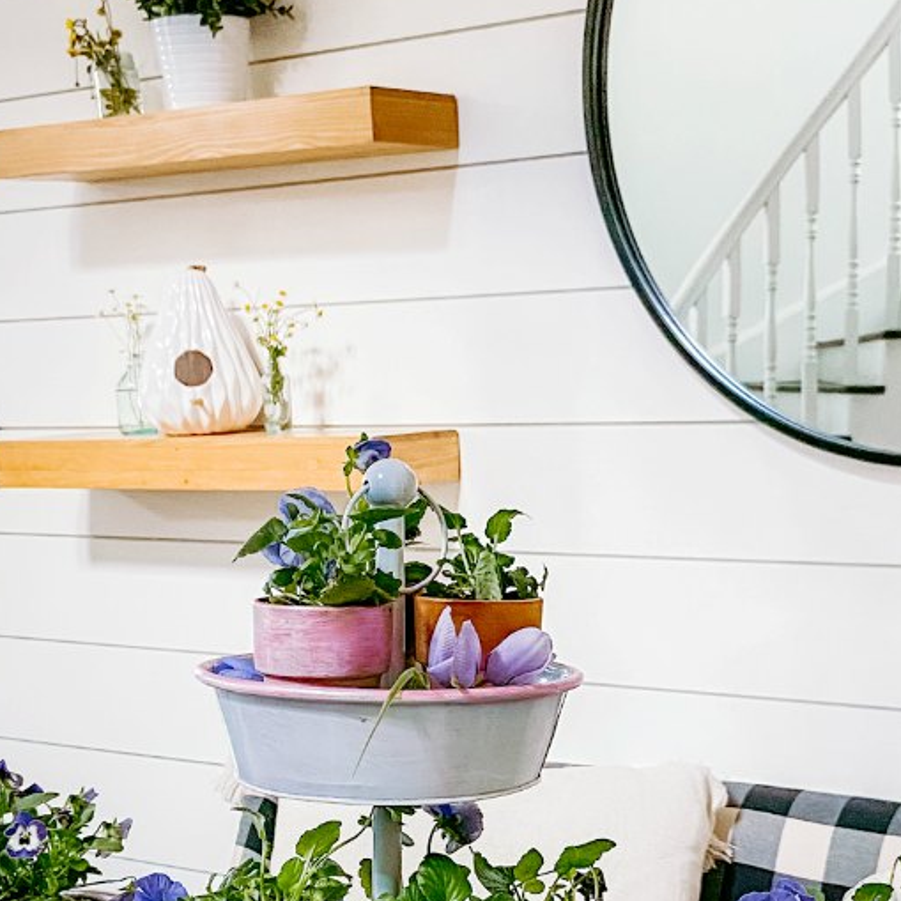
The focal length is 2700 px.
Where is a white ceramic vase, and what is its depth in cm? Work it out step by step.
Location: (200, 363)
Opposite edges: (188, 266), (209, 436)
Size in pixels = √((209 - 188)² + (436 - 266)²) = 171 px
Physical size ≈ 16.9 cm
Distance from the camera = focal length × physical size / size in pixels = 2700 × 16.9 / 171 = 266.8 cm
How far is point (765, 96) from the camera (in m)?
2.35
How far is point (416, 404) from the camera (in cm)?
264.9
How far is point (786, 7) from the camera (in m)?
2.33
